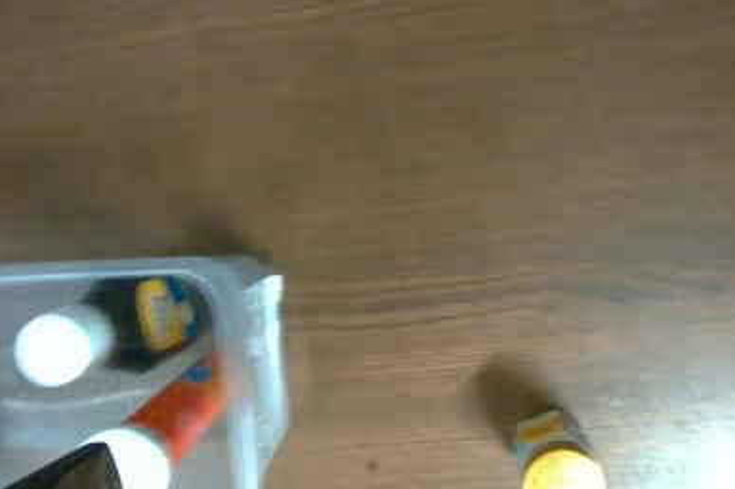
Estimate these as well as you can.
Prompt: Is the pixel column number of the small yellow-capped bottle @ column 564, row 472 higher than that of the image's centre column?
Response: Yes

Prompt: To nudge the white cap @ column 67, row 339 with the gripper, which way should the gripper head, left or right, from the camera's view?
Response: Left

Prompt: If a banner gradually covered the image from the top down, which of the small yellow-capped bottle @ column 564, row 472 or the white cap @ column 67, row 339 would be hidden first?
Response: The white cap

Prompt: Imagine showing someone this image flipped left-to-right; which object would they see farther left, the small yellow-capped bottle @ column 564, row 472 or the white cap @ column 67, row 339?
Response: The small yellow-capped bottle

